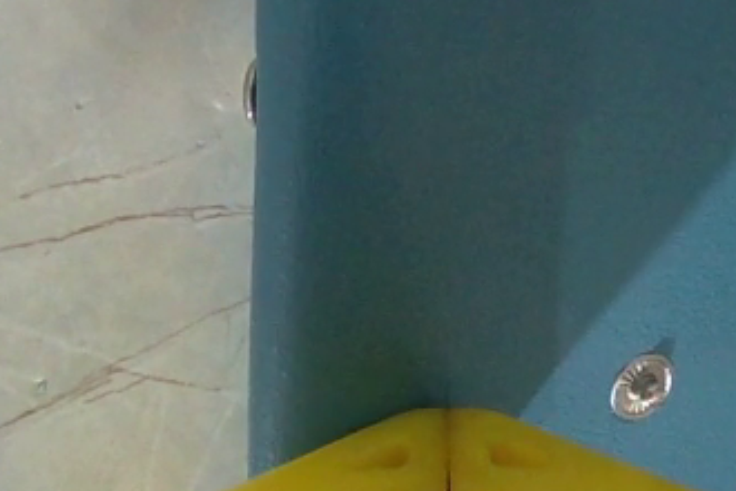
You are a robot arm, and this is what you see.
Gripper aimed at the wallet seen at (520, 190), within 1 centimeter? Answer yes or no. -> No
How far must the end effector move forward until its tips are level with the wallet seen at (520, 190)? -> 0.6 centimeters
